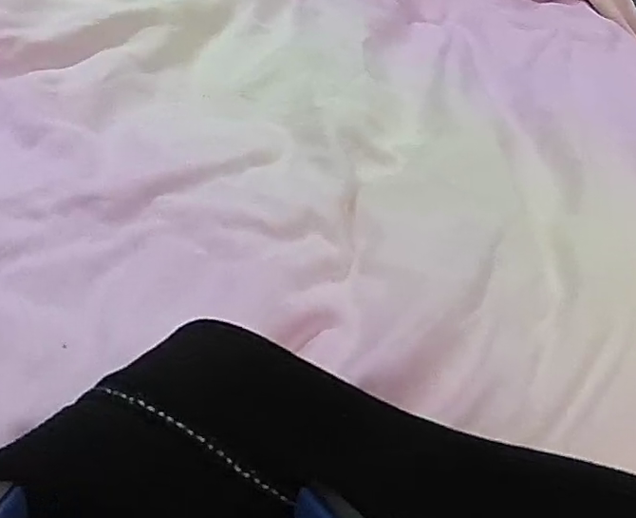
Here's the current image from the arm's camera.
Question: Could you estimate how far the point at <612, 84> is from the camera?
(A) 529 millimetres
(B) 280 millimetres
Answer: A

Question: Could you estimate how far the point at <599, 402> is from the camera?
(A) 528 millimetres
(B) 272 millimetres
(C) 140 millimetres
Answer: B

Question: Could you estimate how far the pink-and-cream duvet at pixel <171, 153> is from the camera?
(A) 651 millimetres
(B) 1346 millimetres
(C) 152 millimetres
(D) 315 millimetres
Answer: D

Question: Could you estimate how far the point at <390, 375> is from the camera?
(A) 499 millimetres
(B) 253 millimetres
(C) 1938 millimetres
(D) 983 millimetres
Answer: B

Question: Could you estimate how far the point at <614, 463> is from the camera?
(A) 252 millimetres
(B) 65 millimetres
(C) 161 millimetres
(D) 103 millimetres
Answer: A

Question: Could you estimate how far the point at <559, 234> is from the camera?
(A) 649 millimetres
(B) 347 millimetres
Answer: B

